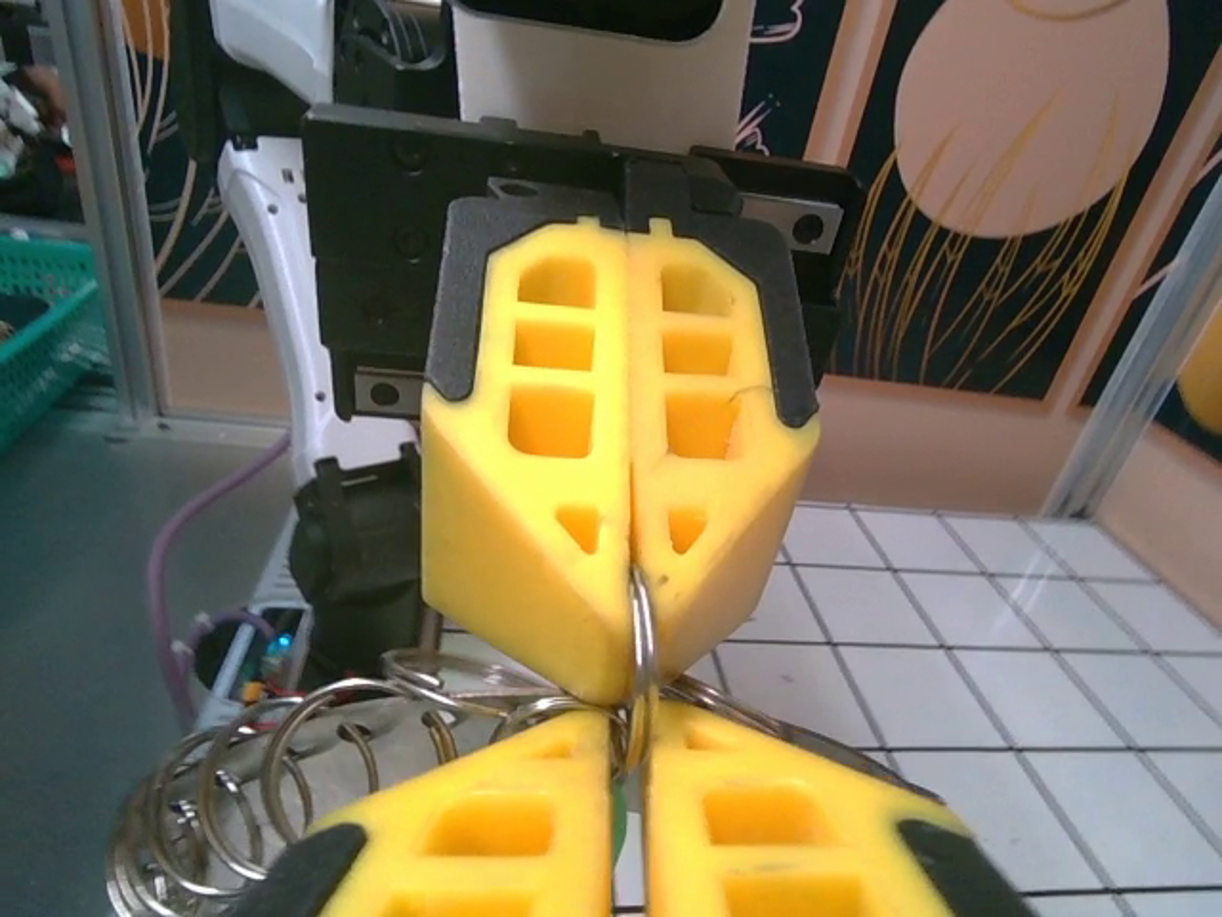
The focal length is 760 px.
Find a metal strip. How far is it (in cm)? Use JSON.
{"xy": [1186, 300], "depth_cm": 76.6}
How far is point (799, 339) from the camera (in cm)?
10.8
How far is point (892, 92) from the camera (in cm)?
65.9
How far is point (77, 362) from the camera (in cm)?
72.0
